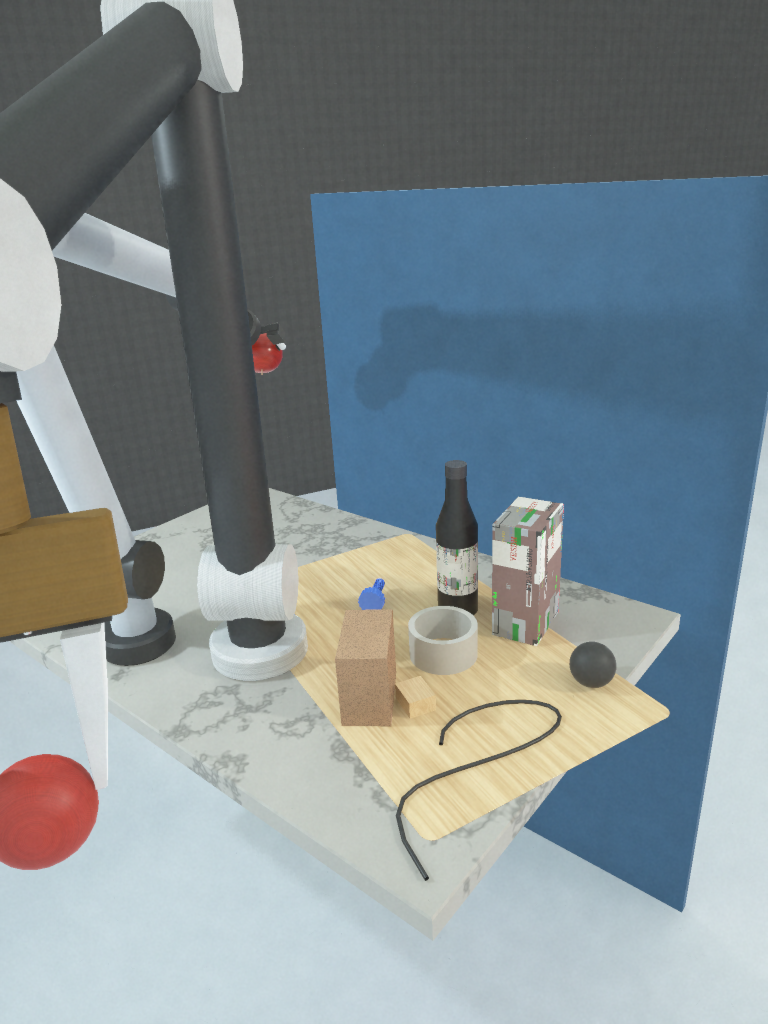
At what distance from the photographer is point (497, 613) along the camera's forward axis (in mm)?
1023

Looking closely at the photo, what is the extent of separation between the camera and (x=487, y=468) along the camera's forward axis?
151.7 centimetres

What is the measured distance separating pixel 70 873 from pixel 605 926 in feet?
4.08

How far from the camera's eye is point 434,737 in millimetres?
862

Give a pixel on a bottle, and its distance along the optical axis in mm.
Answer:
(457, 543), 1033 mm

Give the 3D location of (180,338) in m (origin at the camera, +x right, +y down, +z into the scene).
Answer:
(-0.906, -0.772, 3.305)

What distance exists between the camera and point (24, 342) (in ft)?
1.37

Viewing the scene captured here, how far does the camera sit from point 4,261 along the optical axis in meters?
0.40

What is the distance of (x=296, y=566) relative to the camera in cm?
102.0

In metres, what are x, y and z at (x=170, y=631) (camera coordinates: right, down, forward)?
(-0.302, 0.169, 1.049)

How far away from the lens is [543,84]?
11.658 feet

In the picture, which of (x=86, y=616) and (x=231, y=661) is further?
(x=231, y=661)

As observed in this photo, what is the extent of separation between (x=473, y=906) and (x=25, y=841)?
1437 mm

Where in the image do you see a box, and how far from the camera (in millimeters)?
(526, 569), 972 millimeters

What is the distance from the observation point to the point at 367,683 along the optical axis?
85.8cm

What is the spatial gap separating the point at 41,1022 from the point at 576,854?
1.18m

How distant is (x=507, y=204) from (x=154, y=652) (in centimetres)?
93.7

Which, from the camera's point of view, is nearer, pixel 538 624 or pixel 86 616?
pixel 86 616

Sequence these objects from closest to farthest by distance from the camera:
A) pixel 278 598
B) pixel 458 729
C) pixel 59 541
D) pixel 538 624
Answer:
pixel 59 541 < pixel 458 729 < pixel 278 598 < pixel 538 624
